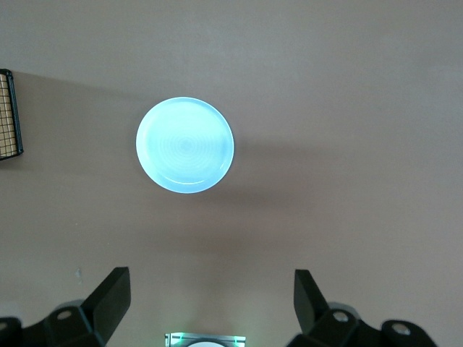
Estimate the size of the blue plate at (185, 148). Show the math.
Physical size ~ 18.6 cm
Edge pixels: (136, 144), (233, 144)
Apparent size = 233 - 136 = 97 px
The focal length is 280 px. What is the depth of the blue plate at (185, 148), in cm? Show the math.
Distance from the camera = focal length * physical size / apparent size = 280 * 18.6 / 97 = 53.7 cm
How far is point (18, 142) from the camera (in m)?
0.539
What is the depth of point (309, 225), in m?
0.599
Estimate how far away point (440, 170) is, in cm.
56.6
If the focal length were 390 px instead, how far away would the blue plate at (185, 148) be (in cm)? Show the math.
Distance from the camera = focal length * physical size / apparent size = 390 * 18.6 / 97 = 74.8 cm
